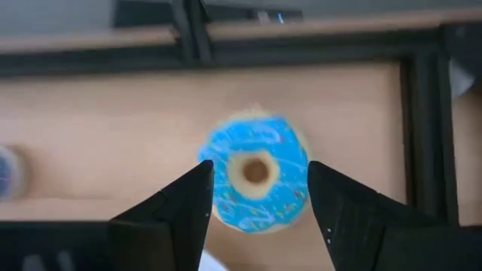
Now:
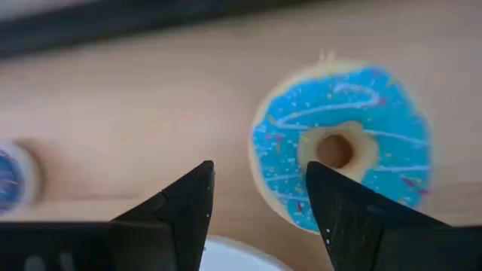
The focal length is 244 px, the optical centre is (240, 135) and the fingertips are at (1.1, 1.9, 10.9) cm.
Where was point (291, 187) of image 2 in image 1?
[222, 193]
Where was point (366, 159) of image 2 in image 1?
[272, 177]
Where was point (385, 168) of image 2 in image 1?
[282, 183]
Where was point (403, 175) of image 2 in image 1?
[292, 188]
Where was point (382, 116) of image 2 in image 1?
[281, 149]
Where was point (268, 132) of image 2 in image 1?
[209, 154]
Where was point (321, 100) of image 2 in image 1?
[245, 136]
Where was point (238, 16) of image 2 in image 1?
[199, 70]
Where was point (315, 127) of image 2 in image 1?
[239, 152]
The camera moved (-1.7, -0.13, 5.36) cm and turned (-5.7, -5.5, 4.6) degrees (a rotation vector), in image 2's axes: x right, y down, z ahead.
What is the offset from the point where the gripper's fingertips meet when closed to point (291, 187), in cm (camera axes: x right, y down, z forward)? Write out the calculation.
Same point in image 1: (222, 193)
Lens distortion: small
Corrected for the turn = (222, 193) rotated by (5.7, 5.5, -4.6) degrees = (249, 168)
Disparity in x = 249 − 291 = -42 px
Pixels from centre = 249 − 240 = 9 px
Depth = (focal length × move right − pixels from centre × move ahead) ÷ disparity = (244 × (-1.7) − 9 × 5.36) ÷ (-42) = (-414.8 − 48.24) ÷ (-42) = -463.04 ÷ (-42) = 11.0 cm
Right of the camera = (x − centre x) × depth ÷ focal length = (291 − 240) × 11.0 ÷ 244 = 2.3 cm
Down from the camera = (y − centre y) × depth ÷ focal length = (187 − 135) × 11.0 ÷ 244 = 2.3 cm
Offset = (right, down, depth) − fingertips = (2.3, 2.3, 11.0) − (1.1, 1.9, 10.9) = (1.2, 0.4, 0.1) cm
Would closing now pinch that exact spot? yes
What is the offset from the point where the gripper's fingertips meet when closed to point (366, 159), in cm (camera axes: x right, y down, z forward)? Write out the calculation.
Same point in image 1: (272, 177)
Lens distortion: small
Corrected for the turn = (272, 177) rotated by (5.7, 5.5, -4.6) degrees = (298, 149)
Disparity in x = 298 − 366 = -68 px
Pixels from centre = 298 − 240 = 58 px
Depth = (focal length × move right − pixels from centre × move ahead) ÷ disparity = (244 × (-1.7) − 58 × 5.36) ÷ (-68) = (-414.8 − 310.88) ÷ (-68) = -725.68 ÷ (-68) = 10.7 cm
Right of the camera = (x − centre x) × depth ÷ focal length = (366 − 240) × 10.7 ÷ 244 = 5.5 cm
Down from the camera = (y − centre y) × depth ÷ focal length = (159 − 135) × 10.7 ÷ 244 = 1.1 cm
Offset = (right, down, depth) − fingertips = (5.5, 1.1, 10.7) − (1.1, 1.9, 10.9) = (4.4, -0.8, -0.2) cm
Would closing now pinch that exact spot? maybe
